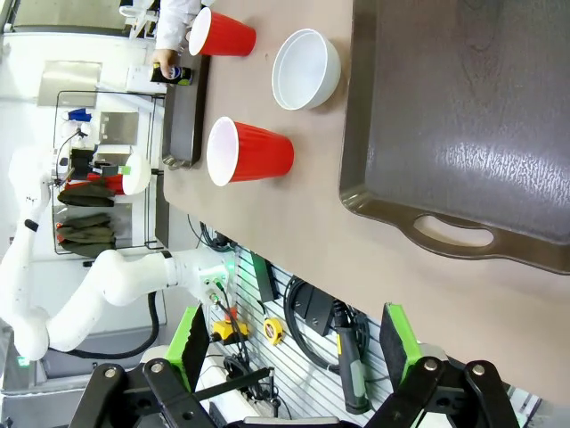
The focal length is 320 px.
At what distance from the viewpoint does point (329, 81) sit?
0.361 m

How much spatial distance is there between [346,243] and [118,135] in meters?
3.710

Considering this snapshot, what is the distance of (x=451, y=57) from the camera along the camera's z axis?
10.47 inches

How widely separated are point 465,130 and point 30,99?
4.053 m

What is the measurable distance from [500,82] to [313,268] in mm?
341

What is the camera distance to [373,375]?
1.815ft

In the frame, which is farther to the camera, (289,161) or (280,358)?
(280,358)

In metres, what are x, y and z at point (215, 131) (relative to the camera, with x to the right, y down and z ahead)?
(-0.106, -0.134, 0.463)

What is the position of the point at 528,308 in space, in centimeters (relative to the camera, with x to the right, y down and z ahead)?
(21.7, 7.8, 22.3)

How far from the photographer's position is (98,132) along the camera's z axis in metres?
3.188

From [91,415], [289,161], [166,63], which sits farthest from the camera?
[166,63]

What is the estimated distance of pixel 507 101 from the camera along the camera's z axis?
0.227m

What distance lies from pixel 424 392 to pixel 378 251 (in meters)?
0.297

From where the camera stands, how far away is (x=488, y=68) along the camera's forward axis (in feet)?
0.774

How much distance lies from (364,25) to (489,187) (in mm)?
240

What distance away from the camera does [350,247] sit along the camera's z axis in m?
0.403

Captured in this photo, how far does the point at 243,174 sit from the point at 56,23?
4047 mm

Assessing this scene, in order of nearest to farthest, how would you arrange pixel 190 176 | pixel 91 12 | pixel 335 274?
pixel 335 274, pixel 190 176, pixel 91 12

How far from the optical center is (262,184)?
0.562 meters

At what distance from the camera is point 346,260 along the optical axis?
410 mm

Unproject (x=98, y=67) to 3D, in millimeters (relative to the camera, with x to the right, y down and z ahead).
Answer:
(-2168, -1779, 3001)

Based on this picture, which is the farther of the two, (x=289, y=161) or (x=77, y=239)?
(x=77, y=239)

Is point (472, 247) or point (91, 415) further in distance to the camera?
point (472, 247)
